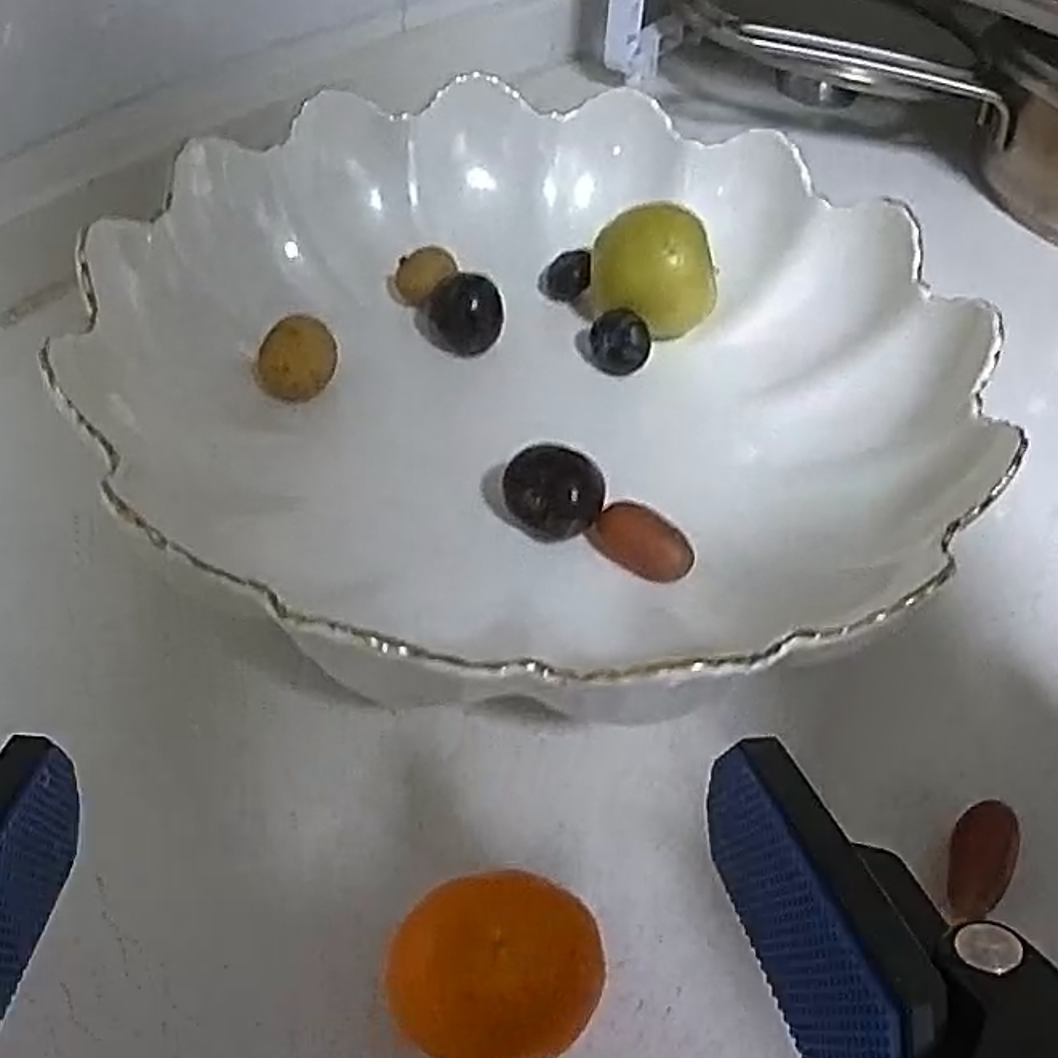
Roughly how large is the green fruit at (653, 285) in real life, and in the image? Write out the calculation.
Physical size: about 4.6 cm
Edge pixels: (653, 204), (653, 335)
Apparent size = 335 - 204 = 131 px
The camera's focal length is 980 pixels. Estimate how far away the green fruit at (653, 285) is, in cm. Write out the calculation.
Distance = focal length * physical size / apparent size = 980 * 4.6 / 131 = 34.4 cm
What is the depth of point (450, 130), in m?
0.370
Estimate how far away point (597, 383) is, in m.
0.335
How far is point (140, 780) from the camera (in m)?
0.239
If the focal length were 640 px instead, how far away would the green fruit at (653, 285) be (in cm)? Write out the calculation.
Distance = focal length * physical size / apparent size = 640 * 4.6 / 131 = 22.5 cm
